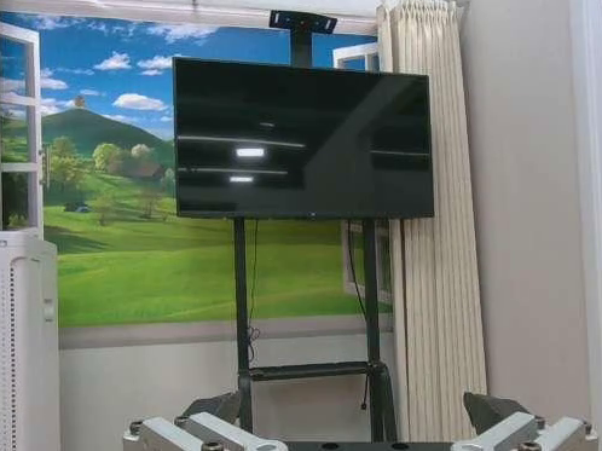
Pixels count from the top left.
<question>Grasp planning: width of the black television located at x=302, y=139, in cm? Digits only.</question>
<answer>54.9</answer>
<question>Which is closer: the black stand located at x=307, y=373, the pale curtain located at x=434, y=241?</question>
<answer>black stand</answer>
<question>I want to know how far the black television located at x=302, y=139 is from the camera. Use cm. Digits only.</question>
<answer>172.0</answer>
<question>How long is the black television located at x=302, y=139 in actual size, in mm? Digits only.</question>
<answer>946</answer>
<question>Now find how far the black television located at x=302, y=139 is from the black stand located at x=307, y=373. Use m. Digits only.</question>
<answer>0.842</answer>
